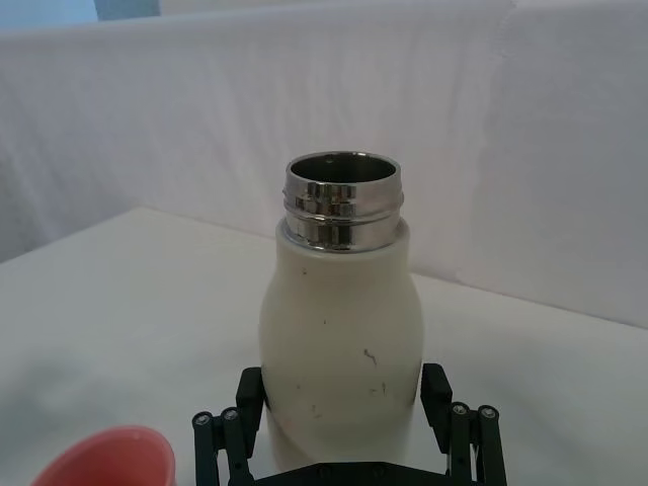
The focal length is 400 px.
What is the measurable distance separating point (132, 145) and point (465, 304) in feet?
1.901

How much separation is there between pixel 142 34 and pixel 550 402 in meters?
0.647

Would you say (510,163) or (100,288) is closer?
(510,163)

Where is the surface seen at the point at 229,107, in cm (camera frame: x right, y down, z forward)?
(-12.9, -18.8, 52.6)

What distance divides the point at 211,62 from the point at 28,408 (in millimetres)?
426

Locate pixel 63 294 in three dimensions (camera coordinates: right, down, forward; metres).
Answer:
(-0.333, 0.056, 0.499)

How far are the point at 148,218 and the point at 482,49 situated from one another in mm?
598

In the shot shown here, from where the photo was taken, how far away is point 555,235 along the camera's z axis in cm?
39.0

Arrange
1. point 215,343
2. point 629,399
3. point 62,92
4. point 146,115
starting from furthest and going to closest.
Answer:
point 62,92
point 146,115
point 215,343
point 629,399

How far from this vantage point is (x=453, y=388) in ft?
1.103

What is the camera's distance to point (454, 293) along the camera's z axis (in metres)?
0.462

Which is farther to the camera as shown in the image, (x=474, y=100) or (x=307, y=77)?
(x=307, y=77)

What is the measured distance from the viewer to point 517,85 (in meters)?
0.350

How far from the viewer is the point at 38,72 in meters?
0.704

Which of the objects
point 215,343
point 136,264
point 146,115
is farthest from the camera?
point 146,115

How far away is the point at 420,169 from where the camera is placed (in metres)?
0.430

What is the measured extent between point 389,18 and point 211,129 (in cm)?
29.0

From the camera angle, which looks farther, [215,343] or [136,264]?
[136,264]

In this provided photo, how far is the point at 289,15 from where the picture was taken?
43.3 centimetres

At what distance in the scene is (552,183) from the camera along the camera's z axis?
14.59 inches

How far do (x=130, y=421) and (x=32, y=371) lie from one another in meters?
0.136

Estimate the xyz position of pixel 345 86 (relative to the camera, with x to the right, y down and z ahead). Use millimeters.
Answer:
(20, -177, 433)

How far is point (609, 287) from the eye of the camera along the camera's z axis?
15.22 inches
